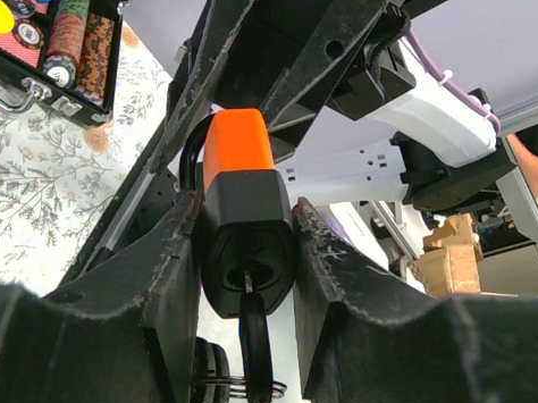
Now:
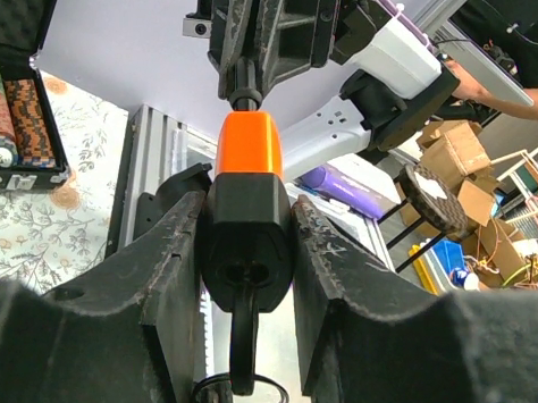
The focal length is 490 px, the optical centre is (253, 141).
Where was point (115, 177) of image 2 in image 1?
[145, 142]
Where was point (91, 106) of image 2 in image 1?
[151, 69]
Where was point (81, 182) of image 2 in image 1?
[115, 131]
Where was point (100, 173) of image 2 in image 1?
[134, 131]
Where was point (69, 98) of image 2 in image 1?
[136, 53]
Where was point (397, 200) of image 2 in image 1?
hidden
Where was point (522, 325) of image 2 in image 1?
on the gripper
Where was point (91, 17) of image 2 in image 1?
out of view
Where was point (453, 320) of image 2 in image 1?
on the gripper
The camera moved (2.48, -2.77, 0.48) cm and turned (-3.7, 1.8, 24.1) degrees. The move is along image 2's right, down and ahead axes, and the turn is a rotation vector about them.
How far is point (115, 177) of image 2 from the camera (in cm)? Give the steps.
Match in image 1: (145, 142)
Lens distortion: small
Without the rotation = (145, 142) rotated by (3.7, -1.8, -24.1) degrees = (133, 159)
Shift in x = 133 - 115 = 18 px
Pixels from centre = 133 - 253 = -120 px
Depth = (focal length * move right - pixels from centre * move ahead) / shift = (490 * 2.48 - (-120) * 0.48) / 18 = (1215.2 - (-57.6)) / 18 = 1272.8 / 18 = 70.7 cm
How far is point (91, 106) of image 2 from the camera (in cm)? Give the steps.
Match in image 1: (151, 69)
Lens distortion: small
Without the rotation = (151, 69) rotated by (3.7, -1.8, -24.1) degrees = (107, 89)
Shift in y = 89 - 106 = -17 px
Pixels from centre = 89 - 141 = -52 px
Depth = (focal length * move down - pixels from centre * move ahead) / shift = (490 * (-2.77) - (-52) * 0.48) / (-17) = (-1357.3 - (-24.96)) / (-17) = -1332.34 / (-17) = 78.4 cm
